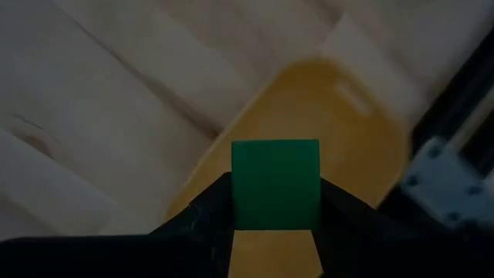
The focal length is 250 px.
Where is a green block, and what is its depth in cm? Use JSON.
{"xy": [275, 165], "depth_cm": 8.3}
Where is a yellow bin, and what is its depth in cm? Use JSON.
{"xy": [316, 104], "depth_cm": 19.7}
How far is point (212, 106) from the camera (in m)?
0.200
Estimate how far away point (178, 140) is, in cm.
20.0
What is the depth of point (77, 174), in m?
0.193
